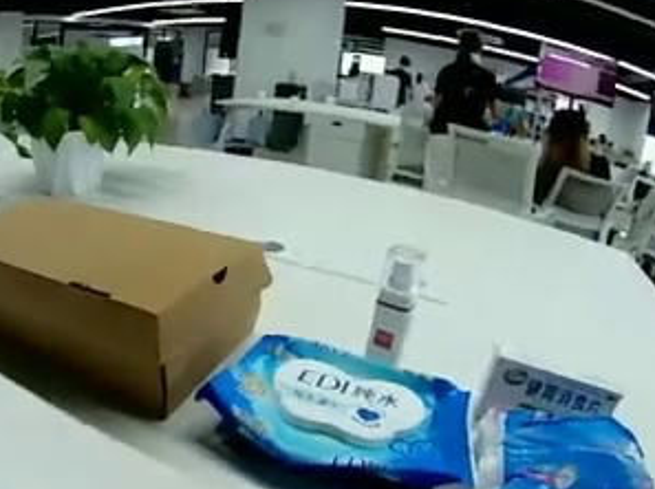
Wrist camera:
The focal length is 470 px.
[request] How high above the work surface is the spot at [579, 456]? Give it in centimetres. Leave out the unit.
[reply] 6.4
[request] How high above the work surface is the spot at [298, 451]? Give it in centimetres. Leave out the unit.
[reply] 3.2
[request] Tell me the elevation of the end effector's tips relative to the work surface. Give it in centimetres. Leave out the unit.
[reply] 13.1
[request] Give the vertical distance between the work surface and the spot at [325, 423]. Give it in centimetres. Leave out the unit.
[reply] 3.7
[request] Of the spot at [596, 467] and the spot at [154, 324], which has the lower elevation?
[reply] spot at [596, 467]
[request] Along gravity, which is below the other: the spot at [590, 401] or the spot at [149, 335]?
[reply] spot at [590, 401]
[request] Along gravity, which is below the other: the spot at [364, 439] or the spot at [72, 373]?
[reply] spot at [72, 373]
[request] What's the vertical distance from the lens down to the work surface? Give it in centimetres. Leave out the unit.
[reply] 23.8
